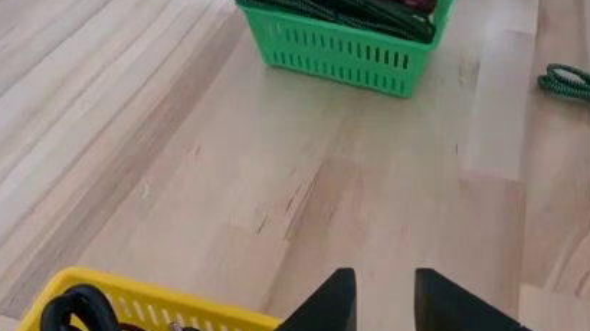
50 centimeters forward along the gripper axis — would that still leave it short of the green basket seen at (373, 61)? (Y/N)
N
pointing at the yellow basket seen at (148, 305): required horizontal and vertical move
The horizontal and vertical correction to target the yellow basket seen at (148, 305) is 9.7 centimeters to the left and 5.2 centimeters down.
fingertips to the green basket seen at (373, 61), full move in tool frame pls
In the gripper frame, the offset from the fingertips to the green basket seen at (373, 61) is 0.9 centimeters to the right, 4.2 centimeters up and 26.7 centimeters forward.
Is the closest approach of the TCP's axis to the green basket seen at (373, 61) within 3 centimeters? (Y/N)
N
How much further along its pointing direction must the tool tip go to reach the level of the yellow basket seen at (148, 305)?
The remaining forward travel before the fingers are even with the yellow basket seen at (148, 305) is 8.0 centimeters.
